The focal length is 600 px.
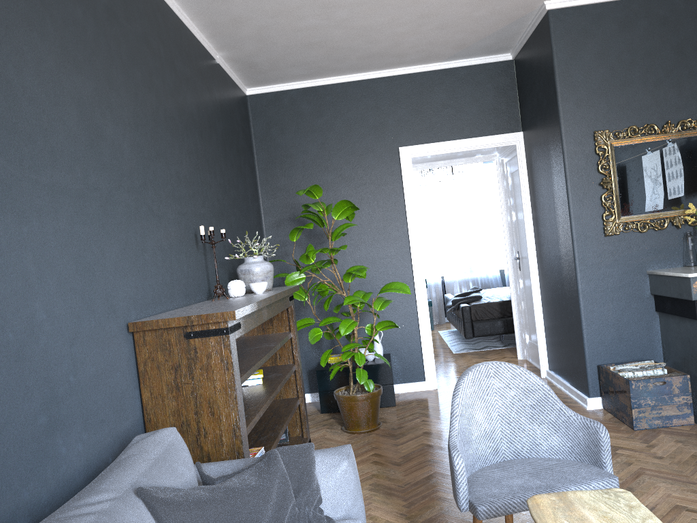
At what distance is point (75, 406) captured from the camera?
2.05 metres

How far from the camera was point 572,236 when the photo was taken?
4.46 meters

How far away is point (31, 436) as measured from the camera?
179 cm

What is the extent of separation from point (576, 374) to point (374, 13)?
3.11 meters

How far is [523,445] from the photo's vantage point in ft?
8.37

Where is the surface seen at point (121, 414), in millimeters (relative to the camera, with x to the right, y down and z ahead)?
(-895, 565, 2380)

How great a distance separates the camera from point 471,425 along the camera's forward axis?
8.14ft

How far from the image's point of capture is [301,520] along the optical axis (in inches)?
78.8

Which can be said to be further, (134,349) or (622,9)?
(622,9)

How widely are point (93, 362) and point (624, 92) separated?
4.01 m

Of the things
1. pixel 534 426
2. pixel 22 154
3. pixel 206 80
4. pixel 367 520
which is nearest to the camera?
pixel 22 154

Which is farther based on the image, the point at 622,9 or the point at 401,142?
the point at 401,142

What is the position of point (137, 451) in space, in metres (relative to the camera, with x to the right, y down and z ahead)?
(-0.70, 0.60, 2.00)

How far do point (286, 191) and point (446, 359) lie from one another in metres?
2.82

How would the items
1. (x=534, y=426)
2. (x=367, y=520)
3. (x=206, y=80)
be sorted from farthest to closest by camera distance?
(x=206, y=80) > (x=367, y=520) > (x=534, y=426)

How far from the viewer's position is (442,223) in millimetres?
10135

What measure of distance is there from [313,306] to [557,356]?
223cm

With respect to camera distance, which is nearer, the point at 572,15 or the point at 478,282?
the point at 572,15

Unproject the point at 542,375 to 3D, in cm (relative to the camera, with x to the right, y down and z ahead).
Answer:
(180, 97, 561)

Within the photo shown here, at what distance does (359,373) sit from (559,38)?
2.85 metres

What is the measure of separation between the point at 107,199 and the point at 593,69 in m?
3.57

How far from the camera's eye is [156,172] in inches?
121

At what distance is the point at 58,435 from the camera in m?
1.93
